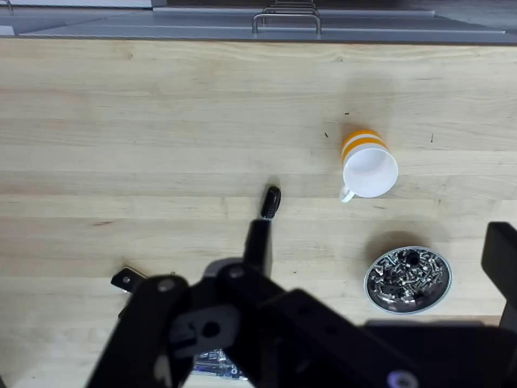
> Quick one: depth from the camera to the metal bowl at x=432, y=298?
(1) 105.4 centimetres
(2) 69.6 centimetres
2
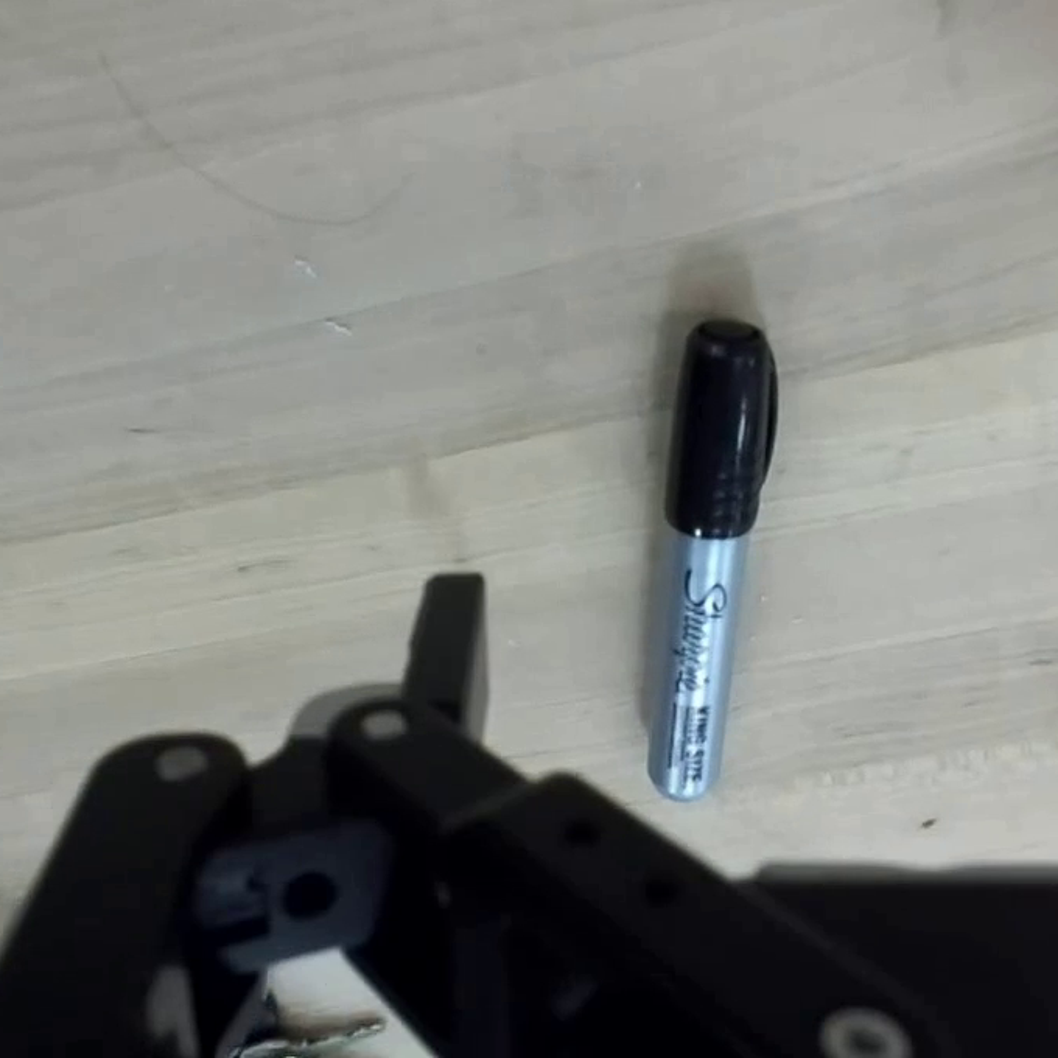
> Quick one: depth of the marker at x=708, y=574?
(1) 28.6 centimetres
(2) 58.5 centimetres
1
